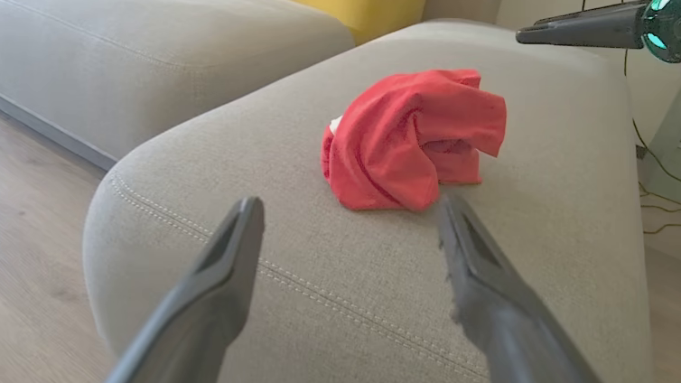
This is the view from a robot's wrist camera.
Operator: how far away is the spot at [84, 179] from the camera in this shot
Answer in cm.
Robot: 97.8 cm from the camera.
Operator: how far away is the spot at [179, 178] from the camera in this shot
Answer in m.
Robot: About 0.438 m.
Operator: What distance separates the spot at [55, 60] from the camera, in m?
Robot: That's 0.829 m.
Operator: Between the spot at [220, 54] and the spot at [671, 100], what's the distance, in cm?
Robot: About 120.9 cm.
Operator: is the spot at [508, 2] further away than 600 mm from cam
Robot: yes
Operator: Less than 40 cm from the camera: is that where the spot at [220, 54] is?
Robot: no
